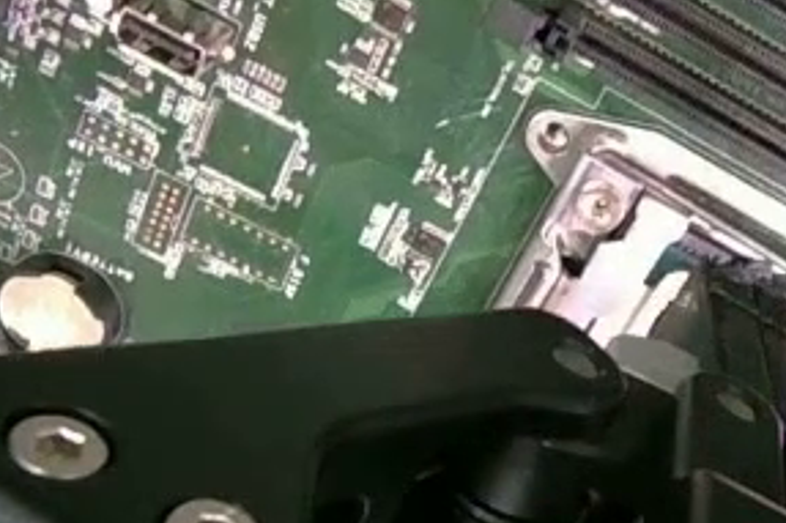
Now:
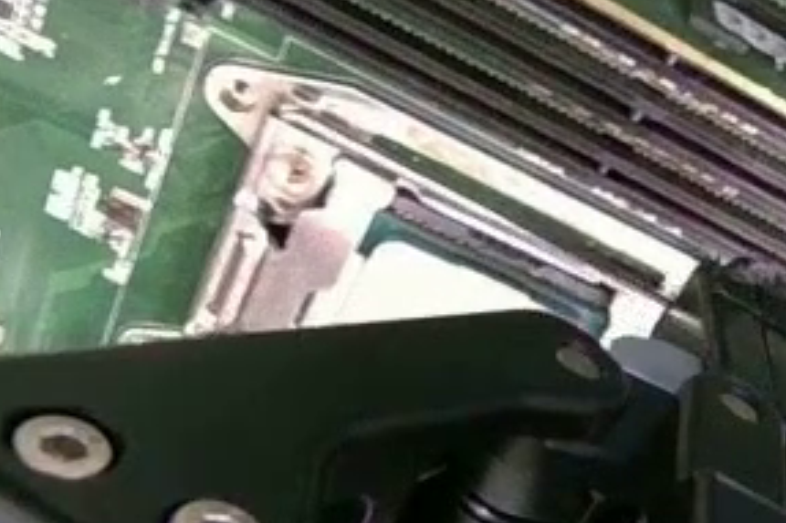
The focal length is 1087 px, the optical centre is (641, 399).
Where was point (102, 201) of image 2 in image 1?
[410, 233]
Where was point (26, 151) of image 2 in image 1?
[351, 187]
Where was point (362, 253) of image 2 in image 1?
[649, 283]
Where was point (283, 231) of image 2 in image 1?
[574, 262]
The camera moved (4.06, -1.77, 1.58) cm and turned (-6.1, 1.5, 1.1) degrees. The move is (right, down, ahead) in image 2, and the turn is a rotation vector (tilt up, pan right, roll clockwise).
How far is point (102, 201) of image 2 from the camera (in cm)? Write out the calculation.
Match in image 1: (410, 233)
Lens distortion: small
Without the rotation = (410, 233) rotated by (6.1, -1.5, -1.1) degrees = (370, 116)
Disparity in x = 370 − 102 = 268 px
Pixels from centre = 370 − 641 = -271 px
Depth = (focal length × move right − pixels from centre × move ahead) / disparity = (1087 × 4.06 − (-271) × 1.58) / 268 = (4413.22 − (-428.18)) / 268 = 4841.4 / 268 = 18.1 cm
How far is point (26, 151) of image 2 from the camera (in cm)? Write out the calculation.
Match in image 1: (351, 187)
Lens distortion: small
Without the rotation = (351, 187) rotated by (6.1, -1.5, -1.1) degrees = (307, 68)
Disparity in x = 307 − 26 = 281 px
Pixels from centre = 307 − 641 = -334 px
Depth = (focal length × move right − pixels from centre × move ahead) / disparity = (1087 × 4.06 − (-334) × 1.58) / 281 = (4413.22 − (-527.72)) / 281 = 4940.94 / 281 = 17.6 cm
